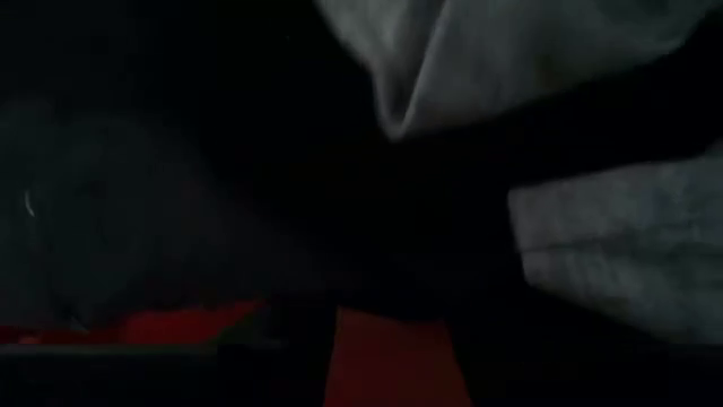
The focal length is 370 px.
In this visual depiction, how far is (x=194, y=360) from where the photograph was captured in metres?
0.035

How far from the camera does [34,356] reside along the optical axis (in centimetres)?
3.6

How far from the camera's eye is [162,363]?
0.035 m

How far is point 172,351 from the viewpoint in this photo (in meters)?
0.036

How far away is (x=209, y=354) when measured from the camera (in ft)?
0.116
